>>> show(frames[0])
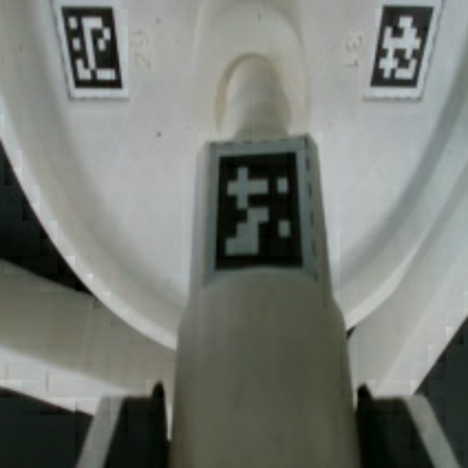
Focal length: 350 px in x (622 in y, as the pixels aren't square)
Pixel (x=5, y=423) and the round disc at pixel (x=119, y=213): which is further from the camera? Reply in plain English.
Depth comparison of pixel (x=5, y=423) and the round disc at pixel (x=119, y=213): the farther is pixel (x=5, y=423).
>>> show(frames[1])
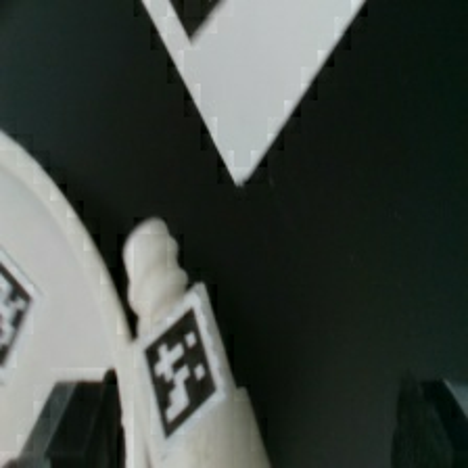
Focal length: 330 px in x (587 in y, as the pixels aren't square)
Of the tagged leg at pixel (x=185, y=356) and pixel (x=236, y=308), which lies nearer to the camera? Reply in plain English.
Comparing how far the tagged leg at pixel (x=185, y=356) and pixel (x=236, y=308) are from the camera, the nearer is the tagged leg at pixel (x=185, y=356).
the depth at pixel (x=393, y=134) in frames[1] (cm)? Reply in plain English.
From where the picture was taken, pixel (x=393, y=134) in frames[1] is about 18.2 cm away.
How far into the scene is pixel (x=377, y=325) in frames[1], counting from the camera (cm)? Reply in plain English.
In camera coordinates, pixel (x=377, y=325) in frames[1] has a depth of 16.6 cm.
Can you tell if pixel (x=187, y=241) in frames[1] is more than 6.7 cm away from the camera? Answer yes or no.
Yes
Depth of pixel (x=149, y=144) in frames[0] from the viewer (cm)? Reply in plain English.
Relative to the camera, pixel (x=149, y=144) in frames[0] sits at a depth of 16.2 cm.
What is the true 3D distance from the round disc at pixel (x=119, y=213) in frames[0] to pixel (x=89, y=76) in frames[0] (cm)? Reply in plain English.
distance from the round disc at pixel (x=119, y=213) in frames[0] to pixel (x=89, y=76) in frames[0] is roughly 4.3 cm
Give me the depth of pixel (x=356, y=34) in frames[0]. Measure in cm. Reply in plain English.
The z-distance from the camera to pixel (x=356, y=34) in frames[0] is 14.2 cm.
